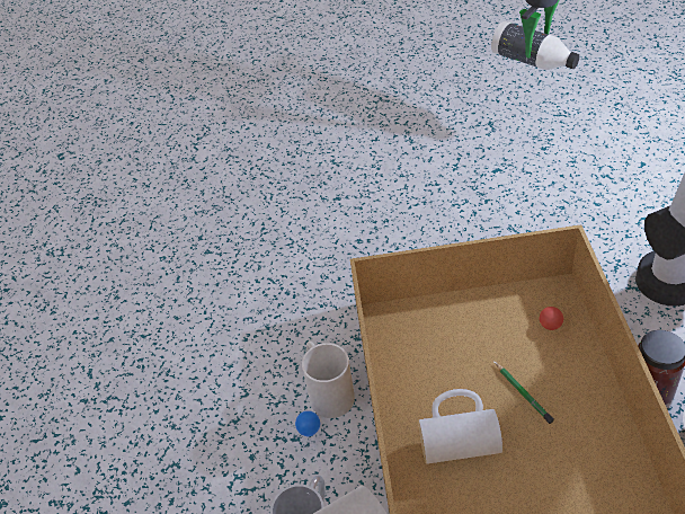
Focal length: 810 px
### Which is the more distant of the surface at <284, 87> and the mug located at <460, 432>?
the surface at <284, 87>

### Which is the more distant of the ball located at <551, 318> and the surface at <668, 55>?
the surface at <668, 55>

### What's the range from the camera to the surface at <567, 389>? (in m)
approximately 1.30 m

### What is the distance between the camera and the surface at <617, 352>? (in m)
approximately 1.28 m

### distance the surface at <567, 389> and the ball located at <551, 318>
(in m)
approximately 0.12 m

